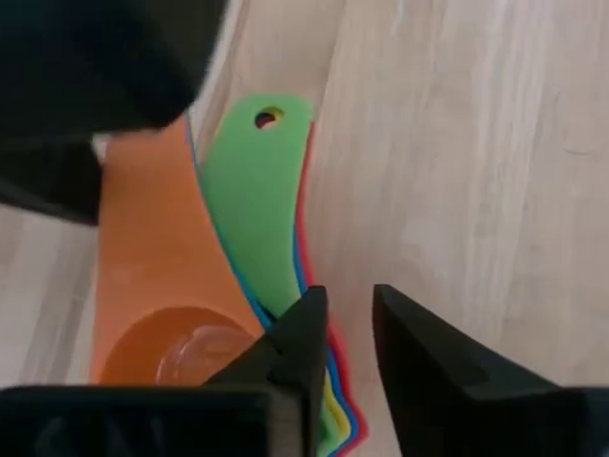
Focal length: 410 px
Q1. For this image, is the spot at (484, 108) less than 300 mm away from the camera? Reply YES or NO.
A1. YES

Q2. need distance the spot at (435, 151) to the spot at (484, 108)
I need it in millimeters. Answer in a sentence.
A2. The spot at (435, 151) and the spot at (484, 108) are 28 mm apart.

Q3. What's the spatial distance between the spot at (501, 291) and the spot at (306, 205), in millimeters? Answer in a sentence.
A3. Measured point to point, the spot at (501, 291) and the spot at (306, 205) are 89 mm apart.

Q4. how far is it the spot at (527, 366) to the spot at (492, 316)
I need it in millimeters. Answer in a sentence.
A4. A string stretched from the spot at (527, 366) to the spot at (492, 316) would measure 23 mm.

